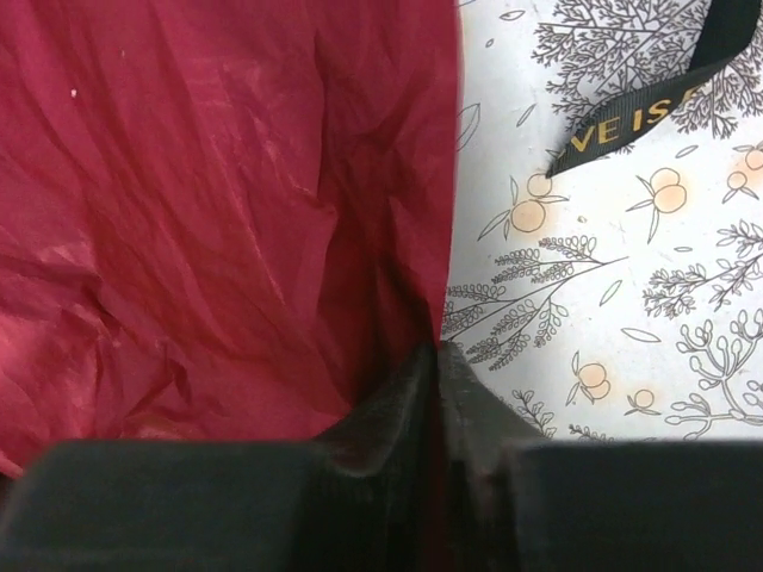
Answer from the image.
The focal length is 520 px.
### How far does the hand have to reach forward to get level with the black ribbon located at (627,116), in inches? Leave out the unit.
2.3

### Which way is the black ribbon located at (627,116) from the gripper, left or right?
right

